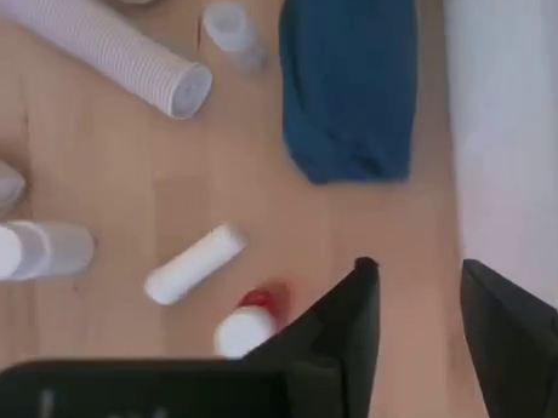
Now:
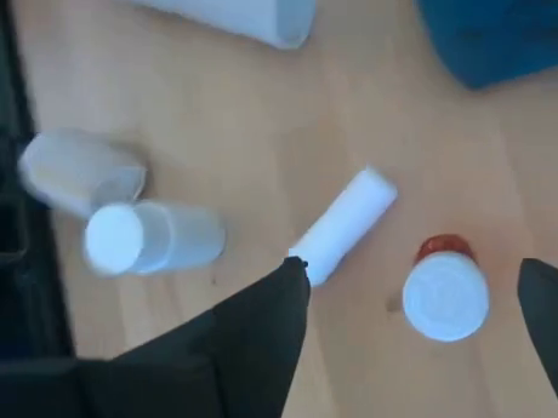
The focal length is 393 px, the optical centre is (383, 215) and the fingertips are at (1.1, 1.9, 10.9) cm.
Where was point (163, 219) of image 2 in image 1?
[39, 238]
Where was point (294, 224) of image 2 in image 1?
[156, 254]
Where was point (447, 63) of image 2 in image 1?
[297, 164]
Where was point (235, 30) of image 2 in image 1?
[135, 96]
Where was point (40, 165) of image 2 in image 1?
out of view
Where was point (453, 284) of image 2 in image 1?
[252, 332]
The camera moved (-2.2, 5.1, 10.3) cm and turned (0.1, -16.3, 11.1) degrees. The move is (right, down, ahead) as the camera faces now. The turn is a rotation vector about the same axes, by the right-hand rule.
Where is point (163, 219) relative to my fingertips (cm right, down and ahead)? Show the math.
Match in image 1: (39, 238)
Lens distortion: small
Corrected for the turn = (39, 238) rotated by (-0.1, 16.3, -11.1) degrees = (209, 280)
Parallax in y = 280 - 219 = 61 px
Pixels from centre = 280 - 215 = 65 px
Depth = (focal length * move down - pixels from centre * move ahead) / parallax = (393 * 5.1 - 65 * 10.3) / 61 = (2004.3 - 669.5) / 61 = 1334.8 / 61 = 21.9 cm
Right of the camera = (x - centre x) * depth / focal length = (163 - 383) * 21.9 / 393 = -12.3 cm
Down from the camera = (y - centre y) * depth / focal length = (219 - 215) * 21.9 / 393 = 0.2 cm
From the fingertips = (right, down, depth) - fingertips = (-12.3, 0.2, 21.9) - (1.1, 1.9, 10.9) = (-13.4, -1.7, 11.0) cm
Would the fingertips close on that exact spot? no
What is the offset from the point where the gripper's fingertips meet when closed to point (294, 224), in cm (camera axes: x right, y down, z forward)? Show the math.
Match in image 1: (156, 254)
Lens distortion: small
Corrected for the turn = (156, 254) rotated by (-0.1, 16.3, -11.1) degrees = (297, 279)
Parallax in y = 279 - 224 = 55 px
Pixels from centre = 279 - 215 = 64 px
Depth = (focal length * move down - pixels from centre * move ahead) / parallax = (393 * 5.1 - 64 * 10.3) / 55 = (2004.3 - 659.2) / 55 = 1345.1 / 55 = 24.5 cm
Right of the camera = (x - centre x) * depth / focal length = (294 - 383) * 24.5 / 393 = -5.5 cm
Down from the camera = (y - centre y) * depth / focal length = (224 - 215) * 24.5 / 393 = 0.6 cm
From the fingertips = (right, down, depth) - fingertips = (-5.5, 0.6, 24.5) - (1.1, 1.9, 10.9) = (-6.6, -1.3, 13.6) cm
Would the fingertips close on that exact spot? no
